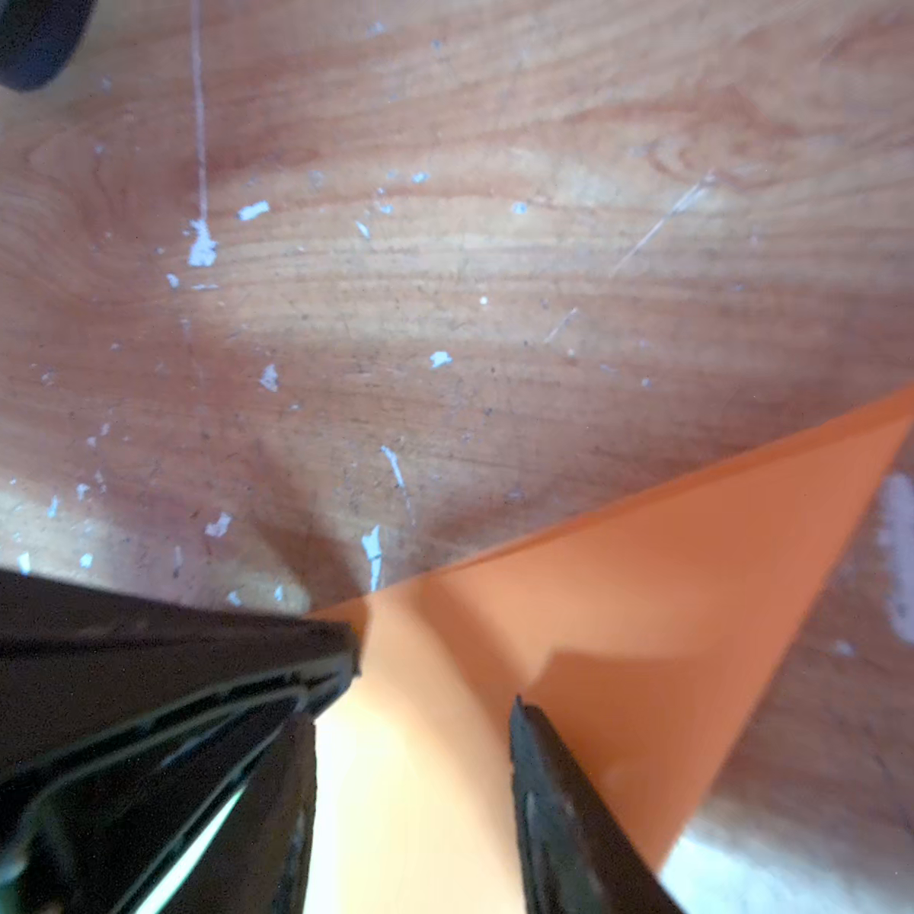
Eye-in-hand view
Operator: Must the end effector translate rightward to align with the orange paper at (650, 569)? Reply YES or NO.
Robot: YES
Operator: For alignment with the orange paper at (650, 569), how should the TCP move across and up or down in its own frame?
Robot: 4.6 cm to the right, then 2.3 cm up
